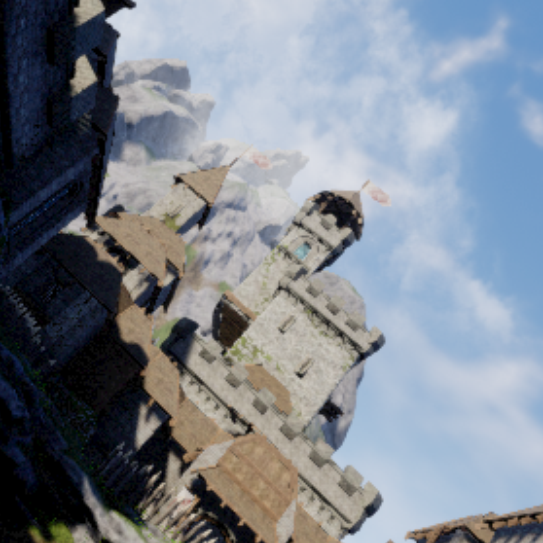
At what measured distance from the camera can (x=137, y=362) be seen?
1399 inches

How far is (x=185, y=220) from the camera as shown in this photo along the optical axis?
5145 cm

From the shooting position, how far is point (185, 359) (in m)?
55.5

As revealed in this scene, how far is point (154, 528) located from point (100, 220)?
2066cm

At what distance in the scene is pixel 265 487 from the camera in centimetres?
3870

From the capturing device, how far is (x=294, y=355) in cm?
6515

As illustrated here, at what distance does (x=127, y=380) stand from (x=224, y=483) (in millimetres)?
8147

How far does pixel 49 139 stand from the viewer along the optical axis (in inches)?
793

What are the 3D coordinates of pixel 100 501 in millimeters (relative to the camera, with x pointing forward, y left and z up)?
(27164, 7525, -9679)

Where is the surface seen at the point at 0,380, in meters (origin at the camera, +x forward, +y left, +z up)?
(22.28, 10.10, -4.03)

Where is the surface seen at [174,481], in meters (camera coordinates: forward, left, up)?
(39.85, 6.36, -12.67)

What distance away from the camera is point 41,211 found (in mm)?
25583

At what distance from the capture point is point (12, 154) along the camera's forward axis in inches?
742

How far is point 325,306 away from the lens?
67868 millimetres
